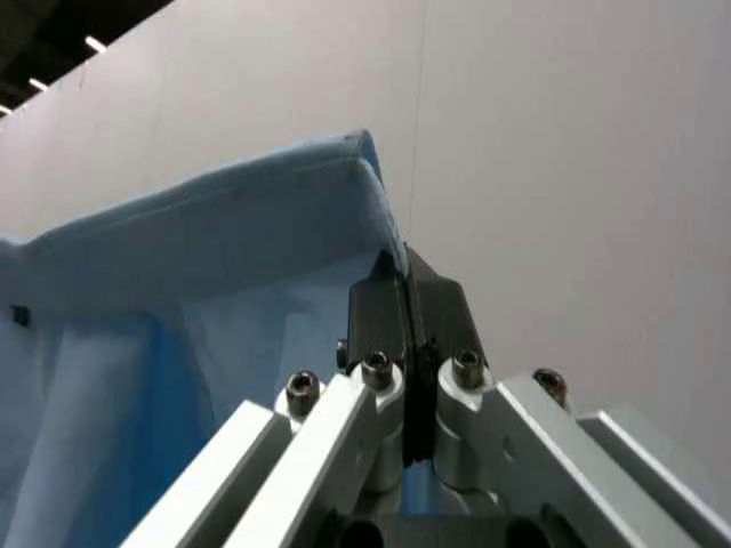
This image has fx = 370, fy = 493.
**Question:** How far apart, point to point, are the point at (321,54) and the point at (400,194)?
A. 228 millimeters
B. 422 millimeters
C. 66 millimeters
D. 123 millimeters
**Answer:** B.

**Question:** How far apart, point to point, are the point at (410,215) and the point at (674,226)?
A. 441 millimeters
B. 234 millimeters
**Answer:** A.

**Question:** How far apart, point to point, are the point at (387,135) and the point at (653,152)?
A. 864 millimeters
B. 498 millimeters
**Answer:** B.

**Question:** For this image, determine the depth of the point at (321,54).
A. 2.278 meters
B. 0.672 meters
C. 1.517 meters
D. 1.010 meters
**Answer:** D.

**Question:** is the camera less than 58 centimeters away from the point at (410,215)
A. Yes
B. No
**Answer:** B.

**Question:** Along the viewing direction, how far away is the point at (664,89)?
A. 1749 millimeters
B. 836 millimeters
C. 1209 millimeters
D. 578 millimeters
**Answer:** D.

